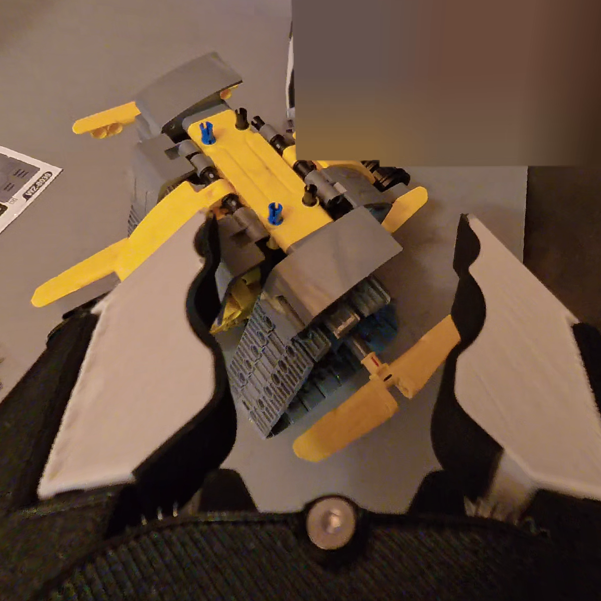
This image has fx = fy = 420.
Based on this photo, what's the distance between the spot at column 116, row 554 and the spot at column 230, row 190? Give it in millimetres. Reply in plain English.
Looks like 128 mm.
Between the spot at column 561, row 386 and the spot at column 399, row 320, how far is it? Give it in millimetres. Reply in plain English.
It's about 208 mm.
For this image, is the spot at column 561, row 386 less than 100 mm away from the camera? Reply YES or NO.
YES
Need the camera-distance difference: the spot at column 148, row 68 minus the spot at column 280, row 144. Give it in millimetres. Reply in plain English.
It's 193 mm deeper.
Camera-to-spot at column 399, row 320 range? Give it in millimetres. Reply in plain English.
It's about 280 mm away.
